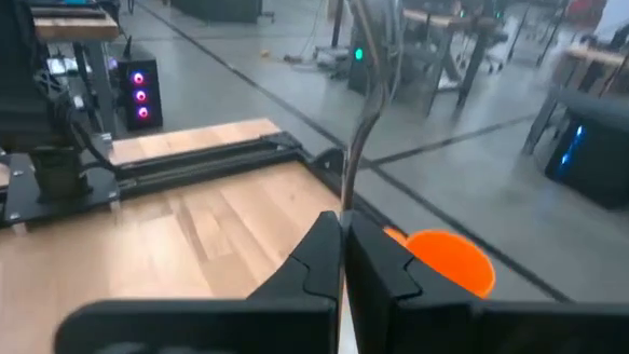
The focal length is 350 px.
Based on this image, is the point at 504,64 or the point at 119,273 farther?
the point at 504,64

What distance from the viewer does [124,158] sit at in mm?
588

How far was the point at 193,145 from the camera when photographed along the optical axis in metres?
0.647

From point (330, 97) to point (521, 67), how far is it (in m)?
3.551

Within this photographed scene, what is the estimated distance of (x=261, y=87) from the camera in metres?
3.445

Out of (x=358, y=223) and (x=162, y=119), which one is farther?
(x=162, y=119)

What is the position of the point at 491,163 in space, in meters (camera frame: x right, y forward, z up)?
(1.361, 2.689, 0.105)

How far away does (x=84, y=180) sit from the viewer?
0.467 metres

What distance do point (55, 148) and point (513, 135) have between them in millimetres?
3508

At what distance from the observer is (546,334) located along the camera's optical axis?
34 millimetres

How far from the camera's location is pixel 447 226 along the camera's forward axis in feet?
6.475

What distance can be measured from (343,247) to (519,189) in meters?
2.717

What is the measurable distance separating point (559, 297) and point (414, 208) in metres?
0.799

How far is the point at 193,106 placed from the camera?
288.6 cm

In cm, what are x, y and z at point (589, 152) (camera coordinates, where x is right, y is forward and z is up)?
(186.2, 235.9, 16.5)

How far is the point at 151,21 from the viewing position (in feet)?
16.826

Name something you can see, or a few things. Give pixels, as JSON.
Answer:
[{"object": "thin metal shaft", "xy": [358, 140]}]

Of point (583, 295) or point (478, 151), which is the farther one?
point (478, 151)
